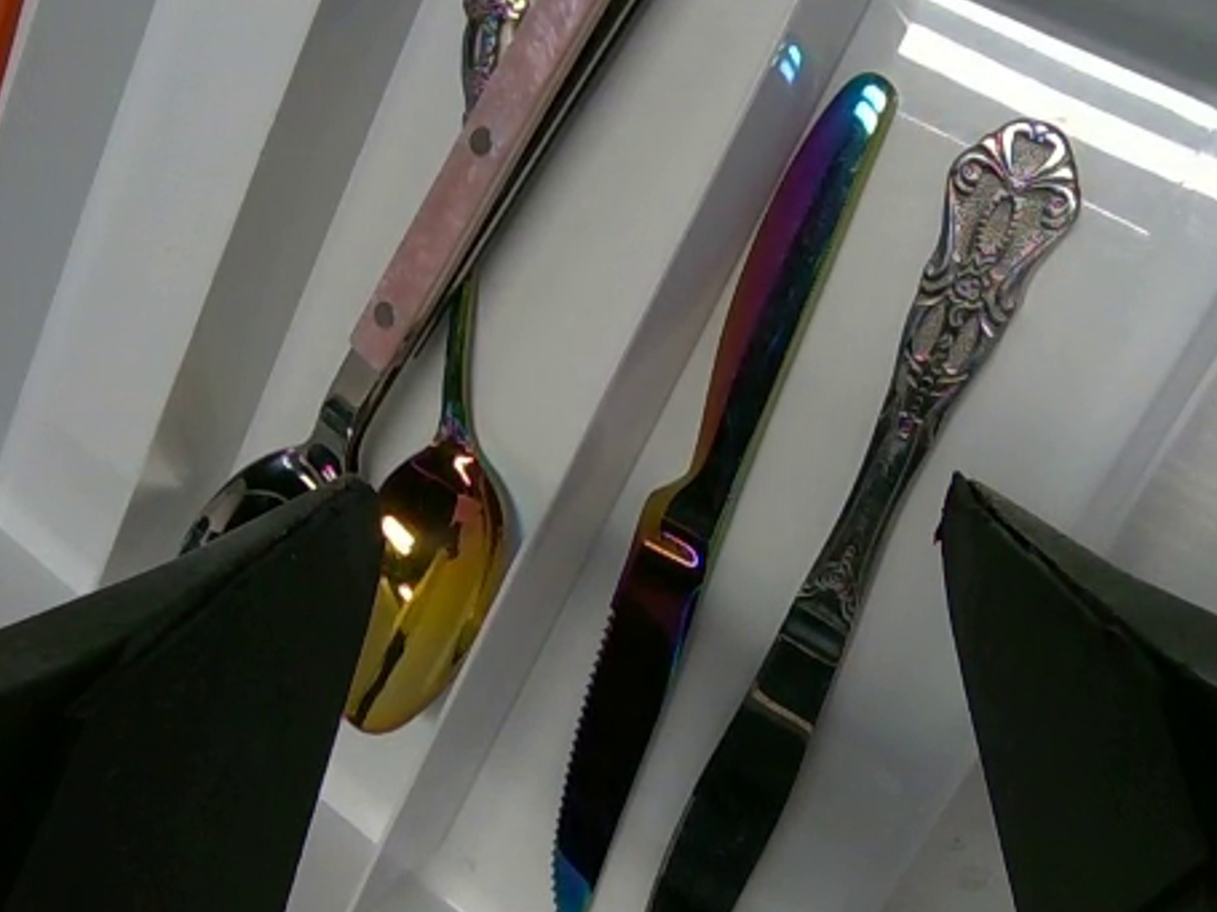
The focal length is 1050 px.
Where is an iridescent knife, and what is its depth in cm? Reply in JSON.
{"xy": [731, 450], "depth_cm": 23.4}
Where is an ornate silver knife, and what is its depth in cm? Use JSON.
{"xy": [918, 423], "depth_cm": 21.9}
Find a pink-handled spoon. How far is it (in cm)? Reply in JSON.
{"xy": [490, 129], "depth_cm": 22.2}
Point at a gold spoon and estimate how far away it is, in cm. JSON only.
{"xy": [423, 584], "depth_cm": 23.3}
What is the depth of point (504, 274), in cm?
25.0
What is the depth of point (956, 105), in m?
0.214
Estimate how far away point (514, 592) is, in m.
0.232
